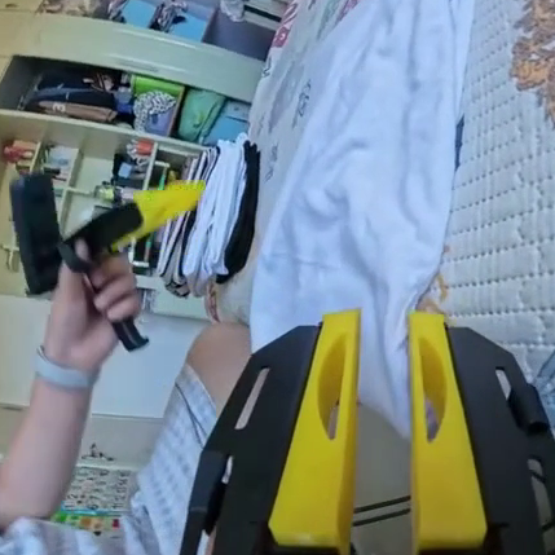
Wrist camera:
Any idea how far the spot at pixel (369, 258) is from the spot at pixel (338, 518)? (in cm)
14.7 cm.
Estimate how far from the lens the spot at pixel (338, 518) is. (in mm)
56 mm.
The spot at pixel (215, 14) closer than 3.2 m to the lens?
Yep.
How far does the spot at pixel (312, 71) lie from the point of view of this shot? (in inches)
17.3 in.
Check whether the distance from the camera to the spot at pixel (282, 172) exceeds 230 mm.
Yep.
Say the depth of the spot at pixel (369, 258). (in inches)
7.4 in.
